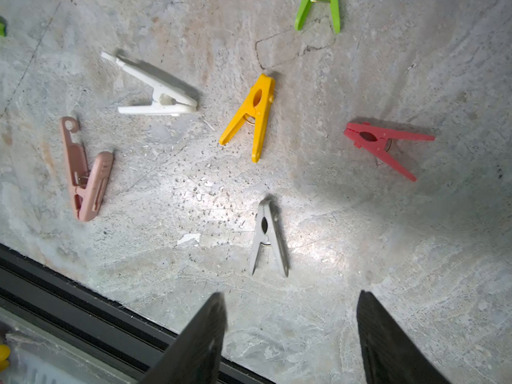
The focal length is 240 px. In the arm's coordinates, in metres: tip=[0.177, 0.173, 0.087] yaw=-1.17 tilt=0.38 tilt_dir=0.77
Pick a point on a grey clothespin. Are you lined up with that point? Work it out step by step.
Grey clothespin: pixel (268, 239)
Going straight down, the gripper lands at: (304, 230)
Error right in the picture ≈ -0.026 m
Error up in the picture ≈ -0.006 m
Picture right, in the arm's axes = (cos(yaw), sin(yaw)) = (cos(-1.17), sin(-1.17)) = (0.390, -0.921)
Picture up, in the arm's axes = (-sin(yaw), cos(yaw)) = (0.921, 0.390)
Move = error right × picture right + error up × picture up = -0.026 × (0.390, -0.921) + (-0.006) × (0.921, 0.390) = (-0.016, 0.022) m
Goal = tip + move = (0.177, 0.173) + (-0.016, 0.022) = (0.161, 0.195) m
Length of the move = √((-0.016)² + 0.022²) = 0.027 m
Lined up (within 0.02 m)? 0.027 ≥ 0.02, so no
